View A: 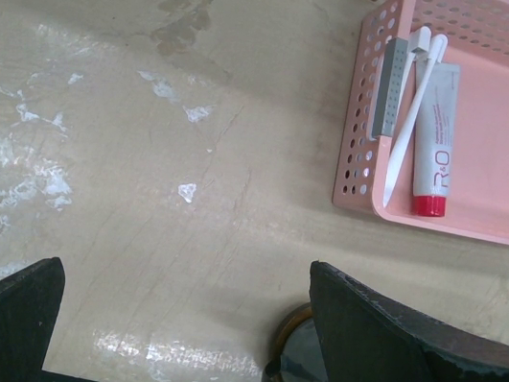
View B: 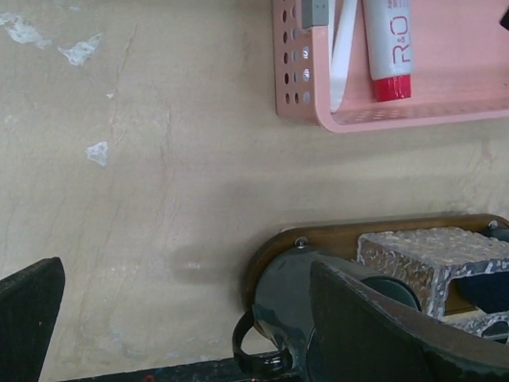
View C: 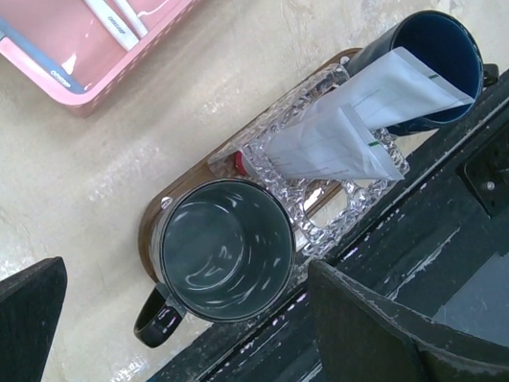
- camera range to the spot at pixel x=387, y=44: 32.3 cm.
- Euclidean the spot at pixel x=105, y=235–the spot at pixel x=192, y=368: 14.1 cm.
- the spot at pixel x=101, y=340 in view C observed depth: 33.1 cm.
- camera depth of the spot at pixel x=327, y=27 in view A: 41.7 cm.
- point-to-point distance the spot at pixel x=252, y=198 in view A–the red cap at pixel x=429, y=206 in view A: 17.7 cm.
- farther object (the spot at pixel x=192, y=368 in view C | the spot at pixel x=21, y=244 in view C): The spot at pixel x=192, y=368 in view C.
